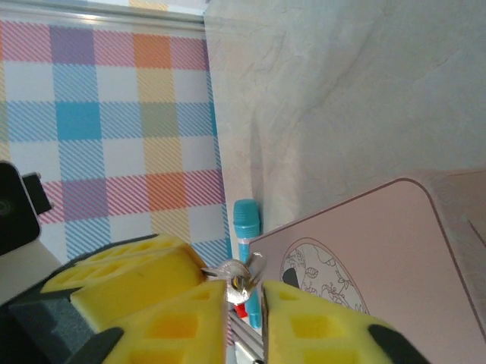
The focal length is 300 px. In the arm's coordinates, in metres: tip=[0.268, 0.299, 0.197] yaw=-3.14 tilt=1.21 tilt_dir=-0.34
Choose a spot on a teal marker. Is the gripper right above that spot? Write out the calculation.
Teal marker: at (245, 220)
Where the gripper would land: (457, 249)
Error right in the picture ≈ -0.362 m
Error up in the picture ≈ -0.079 m (as if seen from straight overhead; perspective puts the point's pixel above the landing spot)
Picture right, in the arm's axes = (cos(yaw), sin(yaw)) = (cos(-3.14), sin(-3.14)) = (-1.000, -0.002)
Picture up, in the arm's axes = (-sin(yaw), cos(yaw)) = (0.002, -1.000)
Move = error right · picture right + error up · picture up = -0.362 · (-1.000, -0.002) + (-0.079) · (0.002, -1.000) = (0.362, 0.080) m
Goal = tip + move = (0.268, 0.299) + (0.362, 0.080) = (0.630, 0.379) m
Distance to move = √(0.362² + 0.080²) = 0.371 m
Lined up (within 0.02 m)? 0.371 ≥ 0.02, so no
